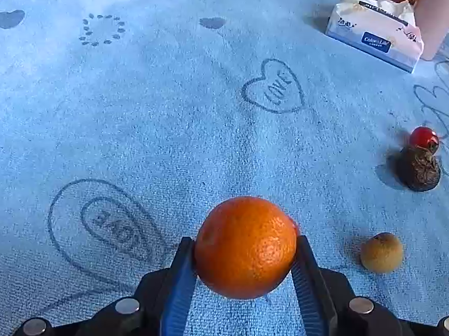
- the orange near (245, 243) width across: 3.4 centimeters
- the orange near (245, 243) depth (from camera): 10.0 centimeters
- distant one of the tissue pack, the red tomato: the tissue pack
